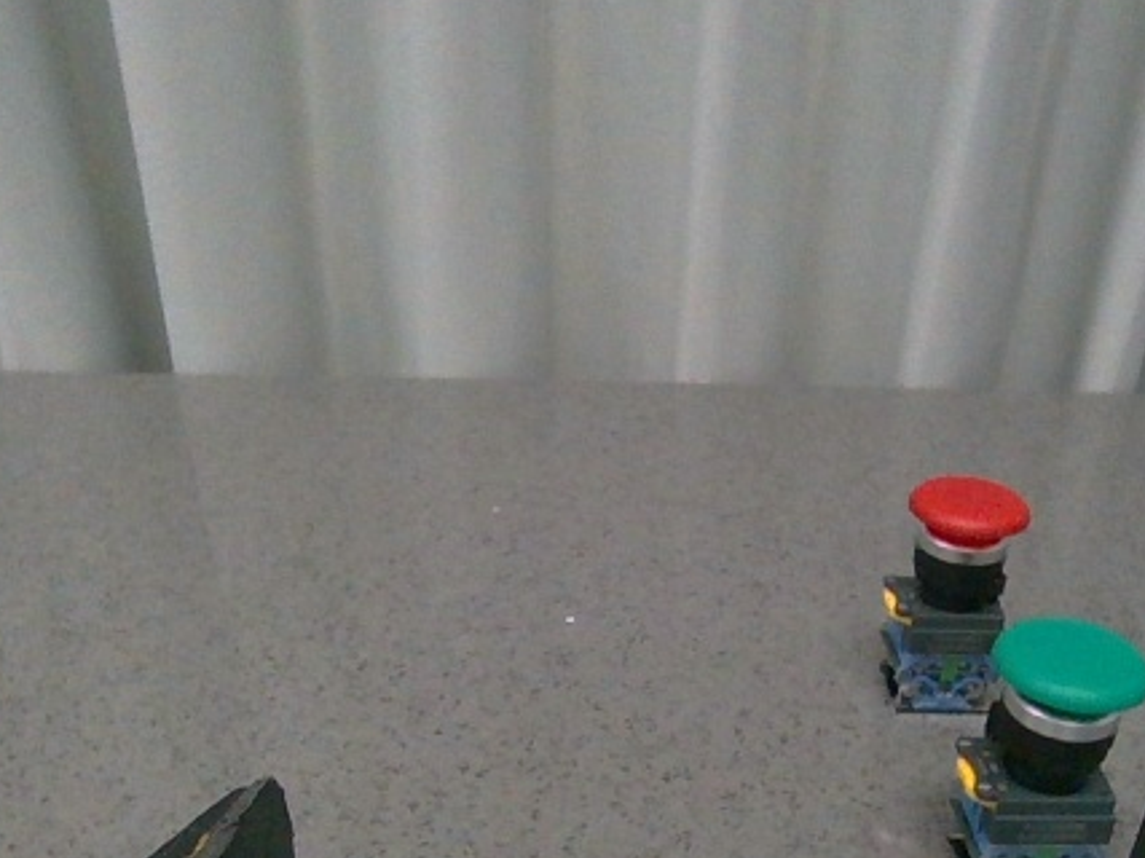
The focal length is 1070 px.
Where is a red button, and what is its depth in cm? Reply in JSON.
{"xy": [963, 510], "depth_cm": 33.8}
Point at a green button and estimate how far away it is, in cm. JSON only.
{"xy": [1071, 666], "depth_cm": 26.1}
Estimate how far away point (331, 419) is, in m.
0.614
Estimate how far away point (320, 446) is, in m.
0.576
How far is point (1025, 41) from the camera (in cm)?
57.6
